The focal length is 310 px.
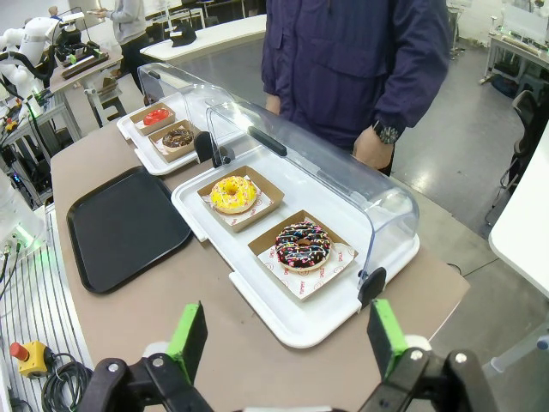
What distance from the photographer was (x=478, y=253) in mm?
1371

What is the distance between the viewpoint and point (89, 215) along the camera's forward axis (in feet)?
2.23

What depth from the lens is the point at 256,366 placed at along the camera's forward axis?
411 millimetres

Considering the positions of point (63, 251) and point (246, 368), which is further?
point (63, 251)

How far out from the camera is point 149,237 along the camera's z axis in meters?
0.61

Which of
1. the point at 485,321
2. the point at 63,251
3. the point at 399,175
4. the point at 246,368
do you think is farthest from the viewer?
the point at 399,175

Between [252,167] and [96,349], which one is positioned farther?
[252,167]

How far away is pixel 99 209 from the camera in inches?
27.31

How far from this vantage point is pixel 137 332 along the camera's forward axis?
0.46m

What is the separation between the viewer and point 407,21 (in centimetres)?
51.0

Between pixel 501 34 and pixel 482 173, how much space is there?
250.2 centimetres

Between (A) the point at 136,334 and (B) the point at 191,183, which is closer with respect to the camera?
(A) the point at 136,334

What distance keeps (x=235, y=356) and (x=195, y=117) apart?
56.2 centimetres

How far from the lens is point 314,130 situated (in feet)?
2.65

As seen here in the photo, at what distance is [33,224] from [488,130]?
303.5 centimetres

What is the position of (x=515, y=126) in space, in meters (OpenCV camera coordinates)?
(2.228, -0.795, 2.179)

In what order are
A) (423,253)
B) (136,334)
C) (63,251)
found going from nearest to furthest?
(136,334) → (423,253) → (63,251)

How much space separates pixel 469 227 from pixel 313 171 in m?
1.51

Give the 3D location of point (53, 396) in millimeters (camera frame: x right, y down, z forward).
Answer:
(-513, 426, 490)

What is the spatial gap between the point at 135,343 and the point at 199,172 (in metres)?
0.44

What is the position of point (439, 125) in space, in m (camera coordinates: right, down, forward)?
(1.340, -0.704, 2.211)

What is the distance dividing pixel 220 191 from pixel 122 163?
0.40m

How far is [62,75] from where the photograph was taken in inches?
62.01
